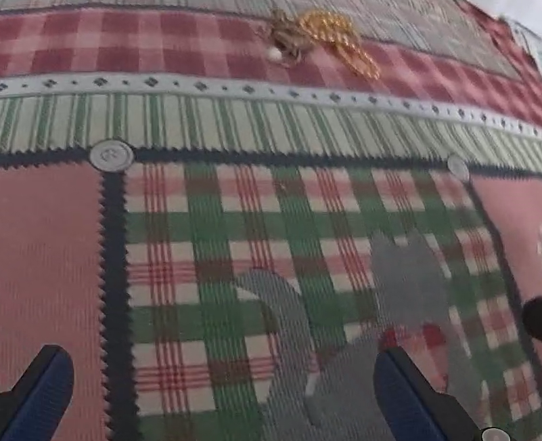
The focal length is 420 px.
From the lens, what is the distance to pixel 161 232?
0.648 ft

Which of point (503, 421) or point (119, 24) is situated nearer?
point (503, 421)

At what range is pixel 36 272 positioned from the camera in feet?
0.545

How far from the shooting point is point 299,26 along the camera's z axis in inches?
13.62

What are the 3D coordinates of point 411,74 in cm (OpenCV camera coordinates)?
(13.5, -13.8, 36.5)

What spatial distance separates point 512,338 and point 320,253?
5.68 inches

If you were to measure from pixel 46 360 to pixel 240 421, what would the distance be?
9.5 centimetres

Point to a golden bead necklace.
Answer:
[343,36]

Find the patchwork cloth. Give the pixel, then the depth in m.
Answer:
(156, 127), 0.233 m

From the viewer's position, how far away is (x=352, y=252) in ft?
0.745

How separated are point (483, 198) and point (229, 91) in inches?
8.03

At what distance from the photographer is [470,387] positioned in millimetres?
202

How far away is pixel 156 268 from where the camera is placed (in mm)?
187

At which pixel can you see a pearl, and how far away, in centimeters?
(288, 41), 30.9 centimeters

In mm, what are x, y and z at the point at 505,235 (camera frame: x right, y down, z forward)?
(176, 9, 278)

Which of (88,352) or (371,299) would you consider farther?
(371,299)

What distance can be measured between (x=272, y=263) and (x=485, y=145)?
0.247m

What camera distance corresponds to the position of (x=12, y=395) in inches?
2.88

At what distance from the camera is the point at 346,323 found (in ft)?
0.661

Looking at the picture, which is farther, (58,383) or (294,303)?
(294,303)
